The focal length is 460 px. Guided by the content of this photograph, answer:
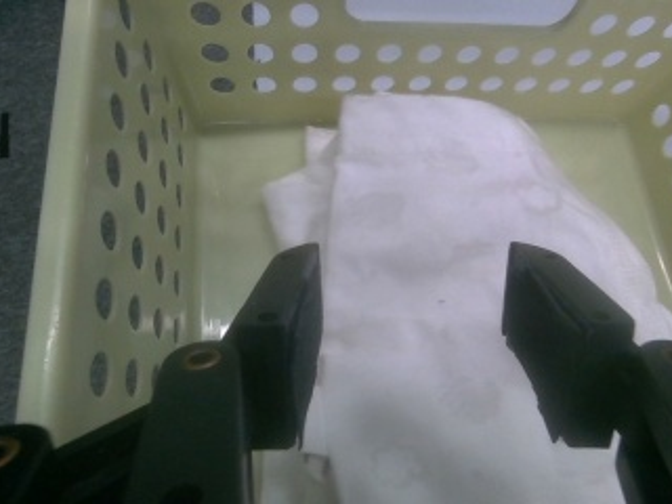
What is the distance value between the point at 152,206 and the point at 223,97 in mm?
64

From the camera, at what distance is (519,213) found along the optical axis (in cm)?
17.4

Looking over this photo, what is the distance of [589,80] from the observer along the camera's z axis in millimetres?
179

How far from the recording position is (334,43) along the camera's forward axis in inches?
6.19

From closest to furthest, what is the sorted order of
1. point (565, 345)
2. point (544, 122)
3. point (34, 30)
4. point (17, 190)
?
point (565, 345), point (544, 122), point (17, 190), point (34, 30)

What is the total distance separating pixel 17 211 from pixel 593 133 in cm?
99.8

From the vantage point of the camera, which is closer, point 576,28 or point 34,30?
point 576,28

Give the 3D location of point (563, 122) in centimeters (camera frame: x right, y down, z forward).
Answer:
(10.5, -6.0, 20.2)

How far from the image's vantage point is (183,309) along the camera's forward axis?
0.504ft

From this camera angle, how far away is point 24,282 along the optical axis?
86.2cm

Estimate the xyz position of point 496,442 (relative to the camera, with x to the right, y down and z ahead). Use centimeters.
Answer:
(5.2, 6.2, 14.4)

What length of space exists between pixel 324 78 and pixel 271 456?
13.7cm

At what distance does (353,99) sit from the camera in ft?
0.592

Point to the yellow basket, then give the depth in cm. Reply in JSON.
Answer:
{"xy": [116, 211], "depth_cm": 10.8}

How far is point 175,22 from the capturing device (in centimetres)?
14.2

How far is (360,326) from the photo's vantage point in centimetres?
15.7

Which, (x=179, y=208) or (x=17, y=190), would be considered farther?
(x=17, y=190)

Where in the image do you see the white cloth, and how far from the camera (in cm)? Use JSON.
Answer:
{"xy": [450, 261], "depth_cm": 16.7}

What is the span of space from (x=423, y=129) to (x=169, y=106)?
93 mm
